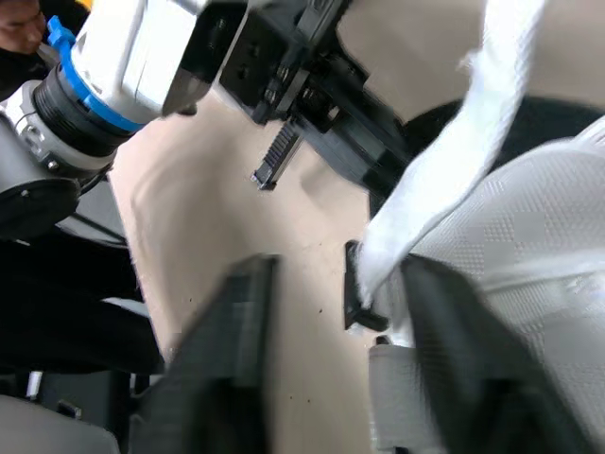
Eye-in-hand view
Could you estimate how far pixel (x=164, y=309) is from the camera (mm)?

286 millimeters

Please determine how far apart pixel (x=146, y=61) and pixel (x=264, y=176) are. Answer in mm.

74 millimeters

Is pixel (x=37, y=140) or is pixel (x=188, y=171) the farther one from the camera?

pixel (x=188, y=171)

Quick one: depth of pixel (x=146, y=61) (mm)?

124 millimeters

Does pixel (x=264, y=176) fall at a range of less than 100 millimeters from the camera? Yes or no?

no

